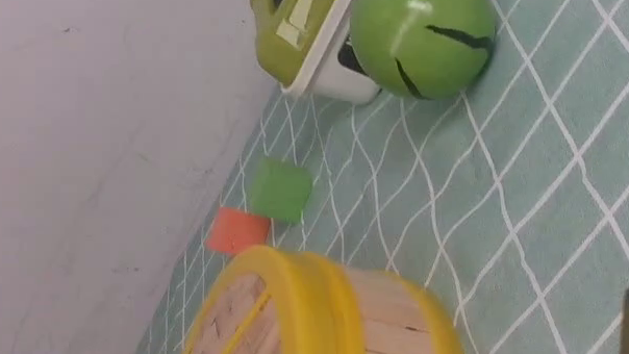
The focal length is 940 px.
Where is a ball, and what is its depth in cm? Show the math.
Position in the image: (424, 17)
Edges: (350, 26), (496, 26)
Apparent size = 496 - 350 = 146 px
Real size ≈ 7.6 cm
Distance from the camera = focal length × real size / apparent size = 940 × 7.6 / 146 = 48.9 cm
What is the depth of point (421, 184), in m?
0.532
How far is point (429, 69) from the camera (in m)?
0.478
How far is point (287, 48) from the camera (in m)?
0.602
